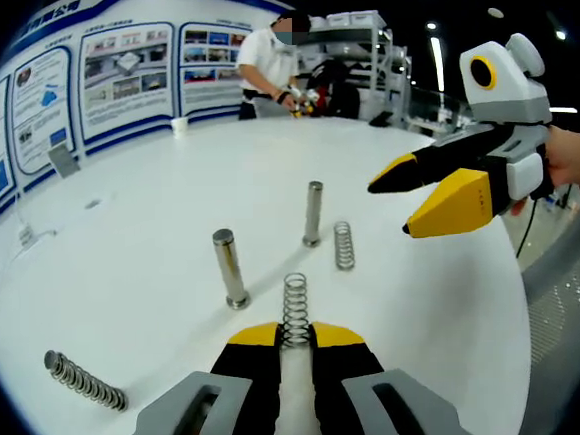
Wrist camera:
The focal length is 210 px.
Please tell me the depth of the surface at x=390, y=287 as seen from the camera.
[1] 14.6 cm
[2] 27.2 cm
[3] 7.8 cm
[1] 14.6 cm
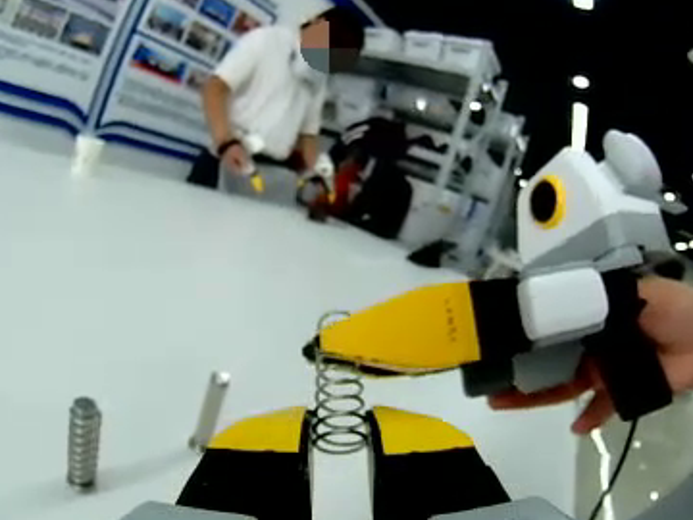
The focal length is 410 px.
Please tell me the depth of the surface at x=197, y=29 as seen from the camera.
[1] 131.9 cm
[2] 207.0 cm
[2] 207.0 cm
